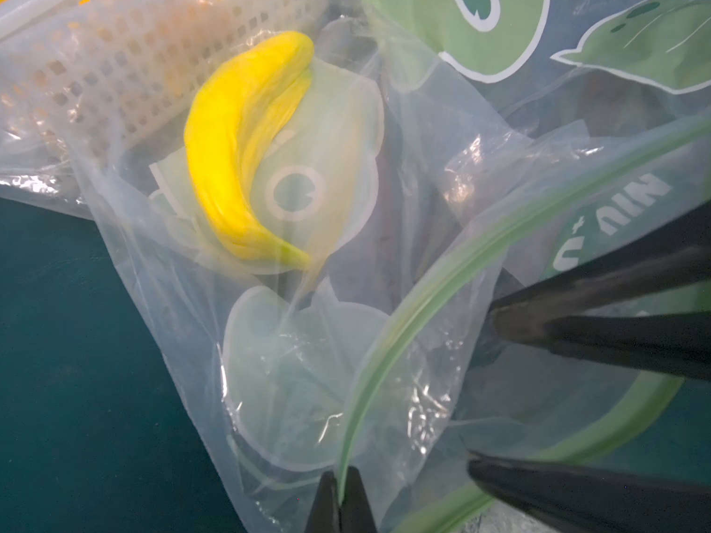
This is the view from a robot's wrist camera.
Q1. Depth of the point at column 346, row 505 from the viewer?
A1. 7.3 cm

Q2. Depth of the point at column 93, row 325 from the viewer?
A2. 18.3 cm

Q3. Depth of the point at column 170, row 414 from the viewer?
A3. 16.4 cm

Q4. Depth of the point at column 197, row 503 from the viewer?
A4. 14.9 cm

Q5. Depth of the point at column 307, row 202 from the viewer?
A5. 20.0 cm

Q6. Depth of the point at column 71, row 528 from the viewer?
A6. 14.6 cm

